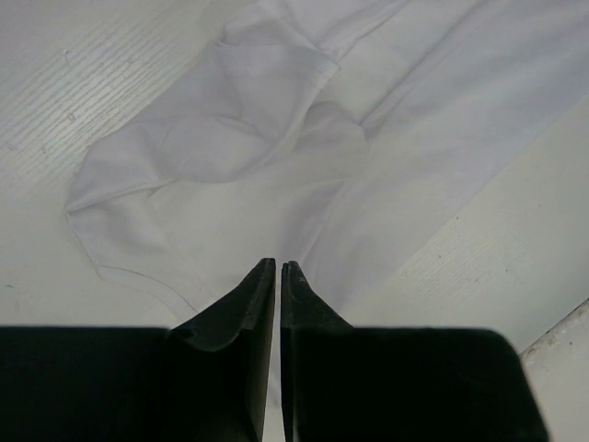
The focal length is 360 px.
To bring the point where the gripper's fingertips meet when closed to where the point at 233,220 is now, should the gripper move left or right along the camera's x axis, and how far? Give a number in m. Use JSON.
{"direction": "left", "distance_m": 0.040}

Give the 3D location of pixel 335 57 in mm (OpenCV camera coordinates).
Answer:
(34, -128, 272)

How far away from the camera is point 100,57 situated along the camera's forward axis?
0.239 metres

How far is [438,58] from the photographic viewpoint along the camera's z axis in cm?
28.9

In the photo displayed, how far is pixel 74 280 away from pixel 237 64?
8.00 inches

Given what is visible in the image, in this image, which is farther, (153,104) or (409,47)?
(409,47)

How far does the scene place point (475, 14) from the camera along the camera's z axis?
0.287 meters

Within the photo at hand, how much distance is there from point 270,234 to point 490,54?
23.9 centimetres

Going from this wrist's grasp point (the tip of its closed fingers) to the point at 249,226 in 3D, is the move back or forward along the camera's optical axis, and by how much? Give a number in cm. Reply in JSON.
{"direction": "forward", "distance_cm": 14.3}

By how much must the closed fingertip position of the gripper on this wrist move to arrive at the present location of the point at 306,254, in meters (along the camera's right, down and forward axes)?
(0.019, 0.007, 0.161)

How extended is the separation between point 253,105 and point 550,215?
1.038ft

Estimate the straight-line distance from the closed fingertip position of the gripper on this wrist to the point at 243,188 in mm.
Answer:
145

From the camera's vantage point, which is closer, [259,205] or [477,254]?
[259,205]

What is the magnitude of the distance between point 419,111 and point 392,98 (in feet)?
0.088

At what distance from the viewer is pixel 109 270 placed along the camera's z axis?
0.906 ft

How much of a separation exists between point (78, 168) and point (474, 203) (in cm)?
33.4

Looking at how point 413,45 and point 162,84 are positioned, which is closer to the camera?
point 162,84

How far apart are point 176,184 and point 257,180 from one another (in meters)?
0.061

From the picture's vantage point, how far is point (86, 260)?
0.889 ft

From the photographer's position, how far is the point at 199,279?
11.59 inches

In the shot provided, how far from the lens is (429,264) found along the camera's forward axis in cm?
34.3

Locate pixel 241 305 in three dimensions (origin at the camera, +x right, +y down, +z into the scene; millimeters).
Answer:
(-13, 20, 94)

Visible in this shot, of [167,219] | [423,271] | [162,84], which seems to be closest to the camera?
[162,84]

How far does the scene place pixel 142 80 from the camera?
9.75 inches

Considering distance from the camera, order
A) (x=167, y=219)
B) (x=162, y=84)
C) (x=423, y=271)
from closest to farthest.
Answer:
(x=162, y=84) → (x=167, y=219) → (x=423, y=271)

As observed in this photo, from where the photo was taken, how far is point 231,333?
74 millimetres

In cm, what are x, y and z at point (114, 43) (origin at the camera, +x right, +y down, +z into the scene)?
(-11.8, -12.3, 23.8)
